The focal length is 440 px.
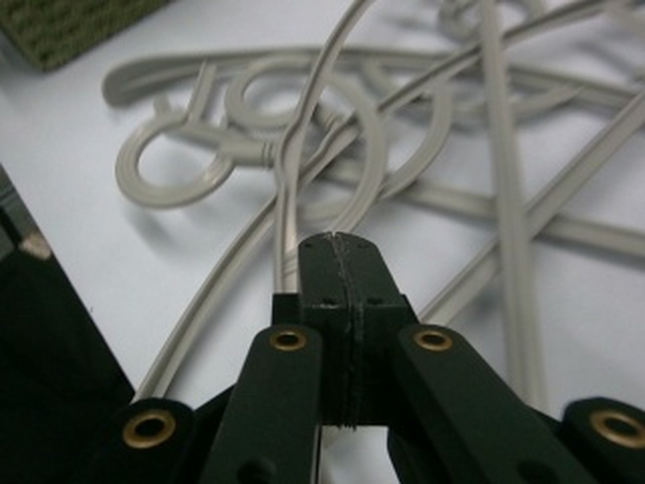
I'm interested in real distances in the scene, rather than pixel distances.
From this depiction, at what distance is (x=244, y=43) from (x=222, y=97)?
59 millimetres

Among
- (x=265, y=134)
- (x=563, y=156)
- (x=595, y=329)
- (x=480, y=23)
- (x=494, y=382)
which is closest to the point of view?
(x=494, y=382)

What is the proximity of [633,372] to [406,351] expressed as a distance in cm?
13.3

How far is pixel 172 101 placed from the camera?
0.282 metres

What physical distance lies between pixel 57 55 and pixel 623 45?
14.81 inches

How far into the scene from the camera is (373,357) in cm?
8.2

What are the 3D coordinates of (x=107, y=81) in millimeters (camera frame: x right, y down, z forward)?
(-149, -112, 295)

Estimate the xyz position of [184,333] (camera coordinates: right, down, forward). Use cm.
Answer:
(-6.0, 4.0, 18.5)

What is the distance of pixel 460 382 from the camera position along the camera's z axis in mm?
64

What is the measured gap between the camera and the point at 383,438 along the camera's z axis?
0.157 metres

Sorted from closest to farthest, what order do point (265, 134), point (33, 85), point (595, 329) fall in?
1. point (595, 329)
2. point (265, 134)
3. point (33, 85)

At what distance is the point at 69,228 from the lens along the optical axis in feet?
0.766

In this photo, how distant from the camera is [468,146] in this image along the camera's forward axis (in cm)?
22.7

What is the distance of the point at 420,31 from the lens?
0.936ft

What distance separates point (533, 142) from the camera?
0.732 feet

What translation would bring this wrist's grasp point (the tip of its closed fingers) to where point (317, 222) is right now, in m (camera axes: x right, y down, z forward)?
(-0.005, -0.018, 0.094)

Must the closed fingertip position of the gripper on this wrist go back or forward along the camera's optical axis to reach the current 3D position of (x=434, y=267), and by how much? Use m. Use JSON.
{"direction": "forward", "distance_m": 0.080}

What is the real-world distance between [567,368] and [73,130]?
1.004 ft

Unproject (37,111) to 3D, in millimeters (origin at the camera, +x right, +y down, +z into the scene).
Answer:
(-204, -93, 299)

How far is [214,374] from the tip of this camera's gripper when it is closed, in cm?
9.3

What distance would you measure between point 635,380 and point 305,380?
0.490ft

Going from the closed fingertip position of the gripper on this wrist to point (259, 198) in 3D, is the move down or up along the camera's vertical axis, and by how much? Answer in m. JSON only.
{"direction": "up", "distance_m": 0.031}

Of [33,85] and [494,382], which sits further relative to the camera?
[33,85]

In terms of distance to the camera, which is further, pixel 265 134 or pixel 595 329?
pixel 265 134

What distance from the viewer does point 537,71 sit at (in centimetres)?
24.0

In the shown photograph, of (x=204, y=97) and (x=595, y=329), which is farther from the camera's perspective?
(x=204, y=97)

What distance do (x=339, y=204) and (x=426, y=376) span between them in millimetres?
149
